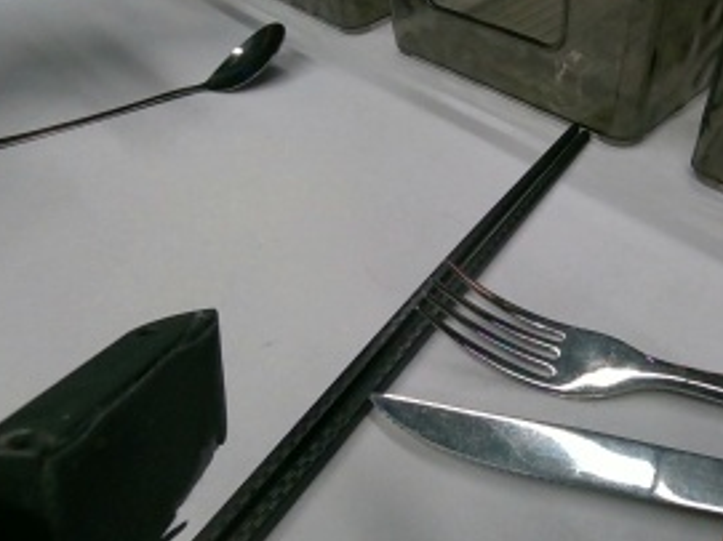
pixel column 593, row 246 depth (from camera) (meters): 0.188
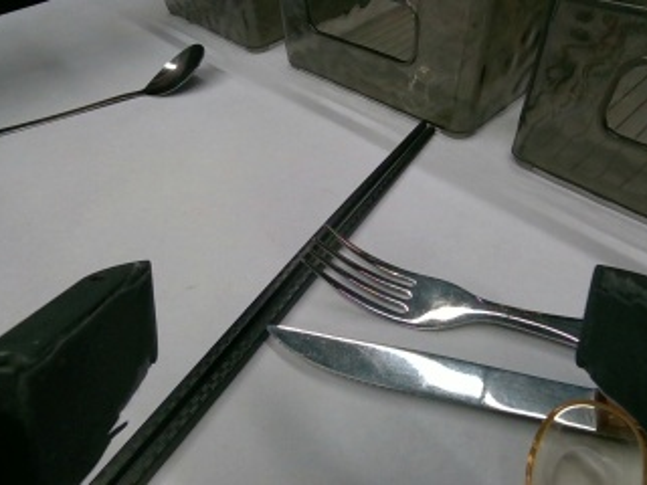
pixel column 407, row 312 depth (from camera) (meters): 0.163
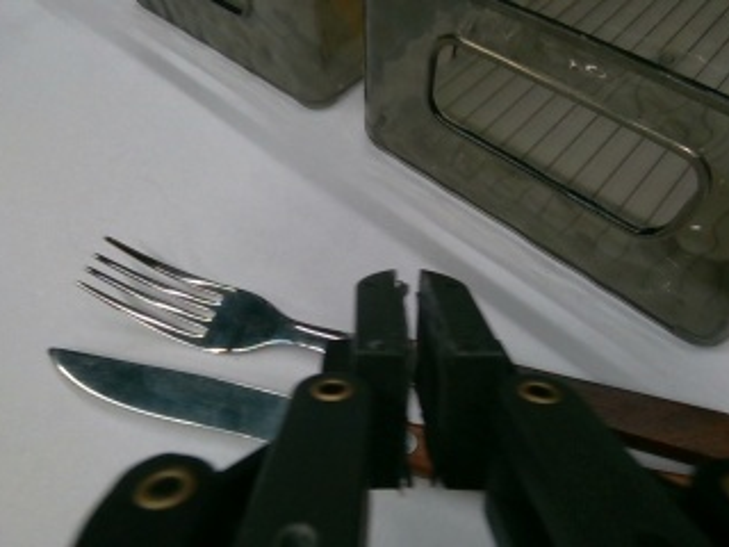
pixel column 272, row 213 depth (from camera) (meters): 0.190
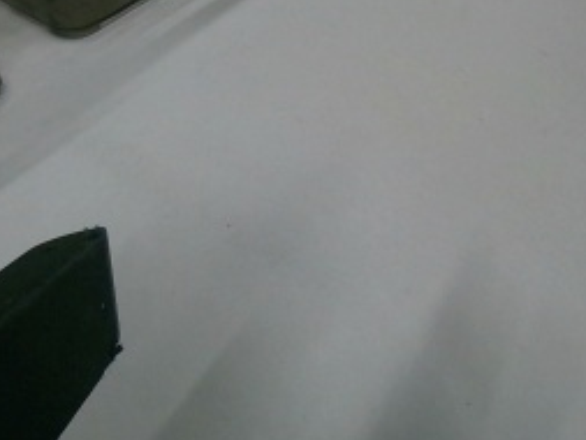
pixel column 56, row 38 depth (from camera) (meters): 0.195
